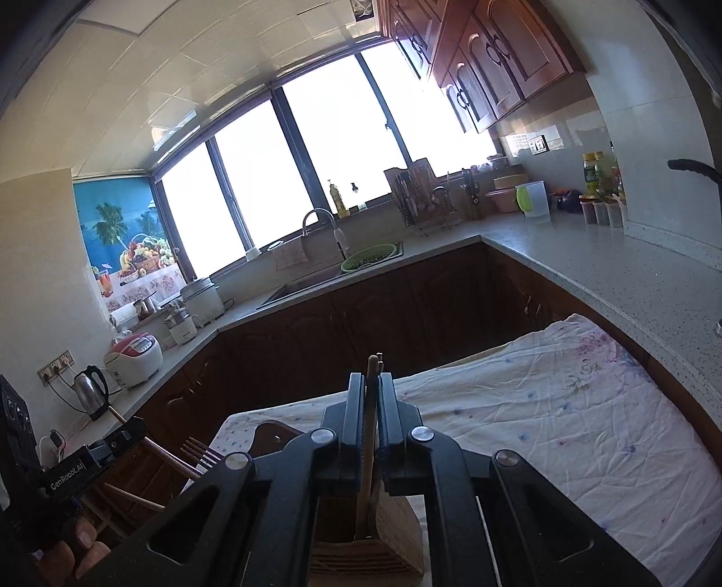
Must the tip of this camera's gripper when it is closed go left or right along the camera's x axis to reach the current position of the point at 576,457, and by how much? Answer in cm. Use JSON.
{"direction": "right", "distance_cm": 22.5}

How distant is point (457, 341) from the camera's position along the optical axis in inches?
50.39

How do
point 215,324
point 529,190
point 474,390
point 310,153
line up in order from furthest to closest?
point 310,153 → point 215,324 → point 529,190 → point 474,390

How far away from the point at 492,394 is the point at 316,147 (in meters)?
1.890

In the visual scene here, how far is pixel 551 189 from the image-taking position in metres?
1.134

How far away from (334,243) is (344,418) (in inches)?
65.98

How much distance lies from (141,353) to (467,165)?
2.117m

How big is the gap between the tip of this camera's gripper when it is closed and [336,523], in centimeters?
12.5

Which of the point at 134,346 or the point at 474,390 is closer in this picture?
the point at 474,390

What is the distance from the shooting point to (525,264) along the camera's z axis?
0.671m

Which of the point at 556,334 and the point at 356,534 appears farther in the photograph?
the point at 556,334

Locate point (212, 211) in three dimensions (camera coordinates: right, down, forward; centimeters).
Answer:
(-124.8, -79.7, 190.1)

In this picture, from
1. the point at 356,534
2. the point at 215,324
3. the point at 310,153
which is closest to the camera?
the point at 356,534

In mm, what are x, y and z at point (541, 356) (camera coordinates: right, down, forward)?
(275, 72, 371)

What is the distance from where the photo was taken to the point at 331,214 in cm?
160.5

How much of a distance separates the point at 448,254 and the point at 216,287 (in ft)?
5.071

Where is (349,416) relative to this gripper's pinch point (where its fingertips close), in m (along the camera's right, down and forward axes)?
(-0.007, 0.000, -0.039)

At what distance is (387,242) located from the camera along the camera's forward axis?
5.350 feet

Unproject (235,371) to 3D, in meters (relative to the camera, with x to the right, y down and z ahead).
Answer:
(-0.751, 0.350, 1.436)

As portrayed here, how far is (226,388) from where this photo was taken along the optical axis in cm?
132.4

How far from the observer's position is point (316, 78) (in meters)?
1.465

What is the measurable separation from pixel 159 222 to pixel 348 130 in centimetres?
174.3

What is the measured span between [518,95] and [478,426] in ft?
3.303

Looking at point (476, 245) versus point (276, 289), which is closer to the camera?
point (476, 245)

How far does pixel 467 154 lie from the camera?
154.3 cm

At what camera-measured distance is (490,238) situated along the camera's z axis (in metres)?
0.949

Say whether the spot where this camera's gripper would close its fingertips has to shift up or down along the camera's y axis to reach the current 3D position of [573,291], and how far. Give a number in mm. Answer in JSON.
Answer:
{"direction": "up", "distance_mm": 73}
